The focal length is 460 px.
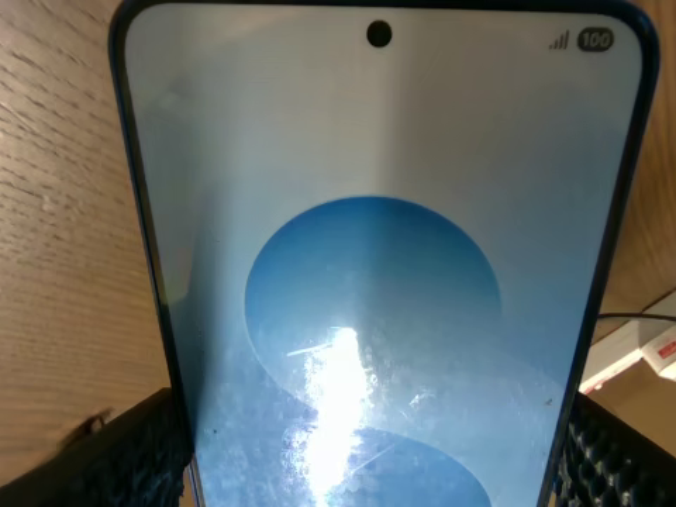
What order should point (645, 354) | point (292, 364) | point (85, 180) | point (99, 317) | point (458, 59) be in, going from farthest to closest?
point (645, 354), point (99, 317), point (85, 180), point (292, 364), point (458, 59)

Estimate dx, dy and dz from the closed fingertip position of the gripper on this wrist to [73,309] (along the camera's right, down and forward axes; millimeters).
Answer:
(-93, -16, 62)

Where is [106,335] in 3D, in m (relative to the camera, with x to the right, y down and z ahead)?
(-0.084, 0.030, 0.173)

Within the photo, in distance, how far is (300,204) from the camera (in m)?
0.07

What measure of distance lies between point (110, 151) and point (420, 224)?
88 mm

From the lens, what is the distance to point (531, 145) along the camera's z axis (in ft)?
0.21

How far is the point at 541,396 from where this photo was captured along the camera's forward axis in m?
0.08

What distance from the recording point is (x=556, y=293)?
7.3cm

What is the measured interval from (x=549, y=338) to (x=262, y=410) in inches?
2.15

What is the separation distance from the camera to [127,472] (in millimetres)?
74

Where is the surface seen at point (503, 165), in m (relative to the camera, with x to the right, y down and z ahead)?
(0.025, -0.013, 0.066)

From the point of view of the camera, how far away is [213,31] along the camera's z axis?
6.4cm

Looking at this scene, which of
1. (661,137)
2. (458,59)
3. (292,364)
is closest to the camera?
(458,59)

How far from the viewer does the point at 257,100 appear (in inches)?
2.63

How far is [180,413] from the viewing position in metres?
0.09

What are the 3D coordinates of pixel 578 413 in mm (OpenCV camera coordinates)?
(43, 29, 79)

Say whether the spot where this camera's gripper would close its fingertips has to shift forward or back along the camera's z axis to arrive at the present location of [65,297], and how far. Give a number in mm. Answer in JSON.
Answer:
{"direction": "forward", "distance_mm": 57}

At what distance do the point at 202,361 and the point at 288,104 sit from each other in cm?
4.9

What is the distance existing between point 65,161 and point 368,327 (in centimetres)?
9.0

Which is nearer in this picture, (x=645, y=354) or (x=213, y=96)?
(x=213, y=96)

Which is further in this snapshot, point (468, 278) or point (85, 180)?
point (85, 180)

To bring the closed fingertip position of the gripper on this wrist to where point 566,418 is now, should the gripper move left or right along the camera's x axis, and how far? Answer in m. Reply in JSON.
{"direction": "right", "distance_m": 0.035}

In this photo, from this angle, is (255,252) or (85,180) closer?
(255,252)

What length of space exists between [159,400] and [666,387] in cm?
87.4

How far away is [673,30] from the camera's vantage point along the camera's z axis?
0.498ft

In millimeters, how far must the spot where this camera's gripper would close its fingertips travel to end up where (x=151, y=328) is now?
113
